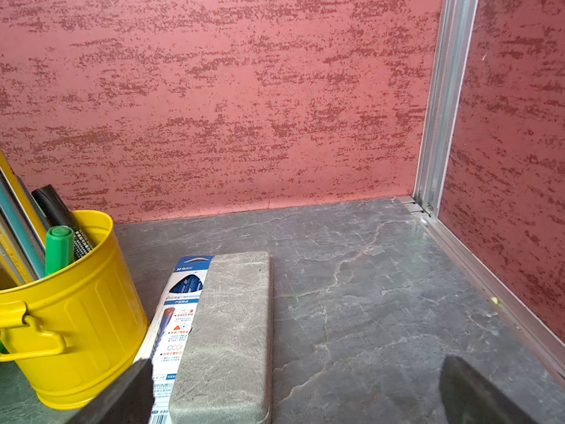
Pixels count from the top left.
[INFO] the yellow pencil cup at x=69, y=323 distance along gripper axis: 8 centimeters
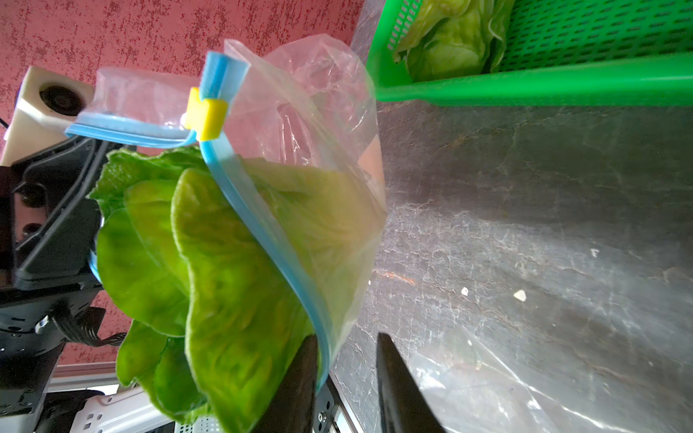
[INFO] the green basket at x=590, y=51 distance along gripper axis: 18 centimeters
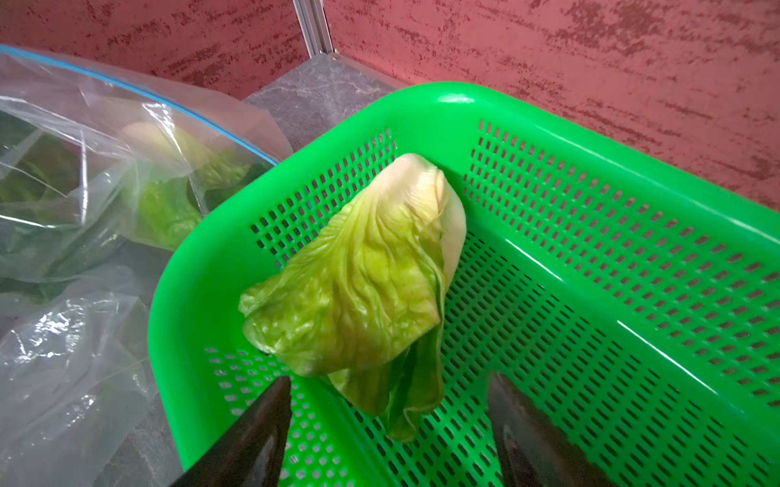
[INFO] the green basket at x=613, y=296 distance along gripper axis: 10 centimeters
